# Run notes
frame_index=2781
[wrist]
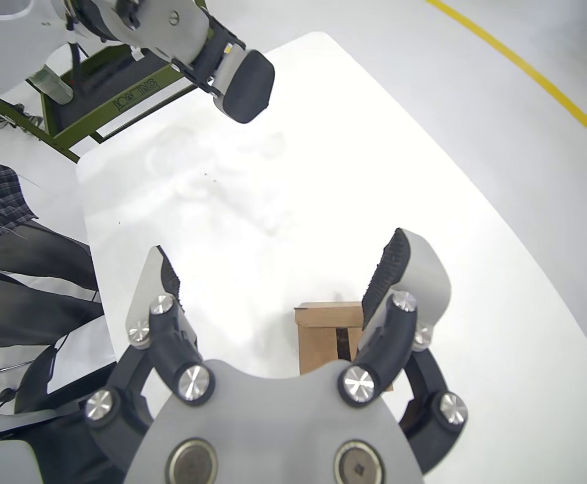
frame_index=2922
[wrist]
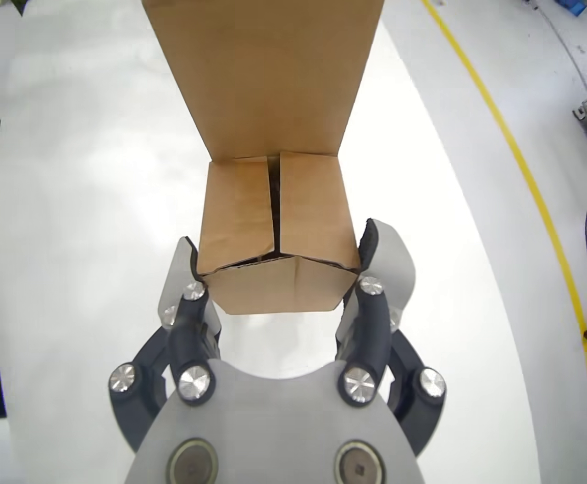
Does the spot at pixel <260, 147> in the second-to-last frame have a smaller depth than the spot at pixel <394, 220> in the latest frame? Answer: No.
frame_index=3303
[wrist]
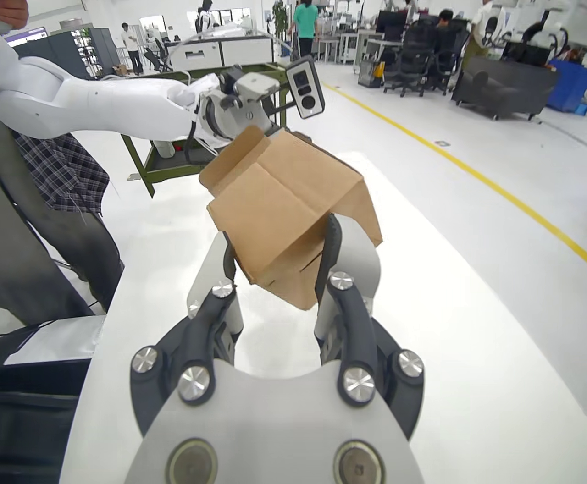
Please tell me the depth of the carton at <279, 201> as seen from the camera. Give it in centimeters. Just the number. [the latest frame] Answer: 12.4
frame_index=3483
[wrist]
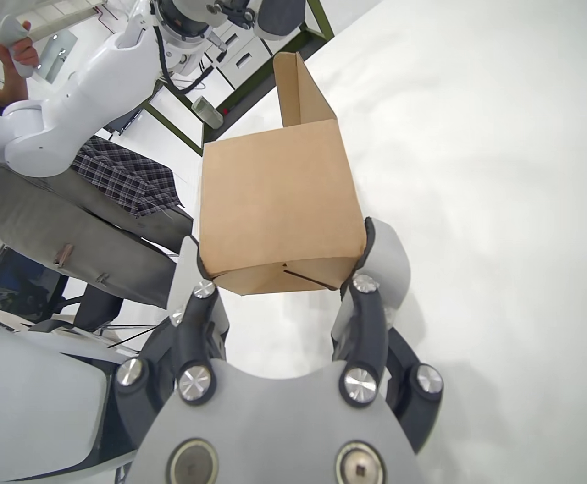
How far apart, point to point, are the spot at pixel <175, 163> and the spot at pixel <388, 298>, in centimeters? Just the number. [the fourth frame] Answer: 331.5
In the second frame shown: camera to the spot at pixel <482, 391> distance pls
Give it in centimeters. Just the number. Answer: 25.7
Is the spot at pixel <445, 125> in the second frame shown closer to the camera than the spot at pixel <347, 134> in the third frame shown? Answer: Yes.
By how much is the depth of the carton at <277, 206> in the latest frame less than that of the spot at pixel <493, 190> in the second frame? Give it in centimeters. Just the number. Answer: 124.1
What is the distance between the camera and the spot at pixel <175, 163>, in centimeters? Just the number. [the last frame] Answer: 288.4
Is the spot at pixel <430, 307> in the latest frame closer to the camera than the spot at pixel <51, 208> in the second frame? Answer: Yes.
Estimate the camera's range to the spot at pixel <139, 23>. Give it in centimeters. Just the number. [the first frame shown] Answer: 13.4
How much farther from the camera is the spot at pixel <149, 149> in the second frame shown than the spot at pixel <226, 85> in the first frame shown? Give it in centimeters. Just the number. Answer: 7.1
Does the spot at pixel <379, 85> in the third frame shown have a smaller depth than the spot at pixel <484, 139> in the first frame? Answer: No.
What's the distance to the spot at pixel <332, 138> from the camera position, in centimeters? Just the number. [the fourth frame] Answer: 10.7
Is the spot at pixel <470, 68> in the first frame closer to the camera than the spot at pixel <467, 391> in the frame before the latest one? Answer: No.
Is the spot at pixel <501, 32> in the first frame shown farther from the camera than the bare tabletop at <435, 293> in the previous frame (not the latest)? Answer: Yes.
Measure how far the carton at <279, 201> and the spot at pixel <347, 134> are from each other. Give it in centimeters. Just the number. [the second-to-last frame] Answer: 294.2
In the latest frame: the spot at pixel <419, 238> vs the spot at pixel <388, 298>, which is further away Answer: spot at pixel <419, 238>
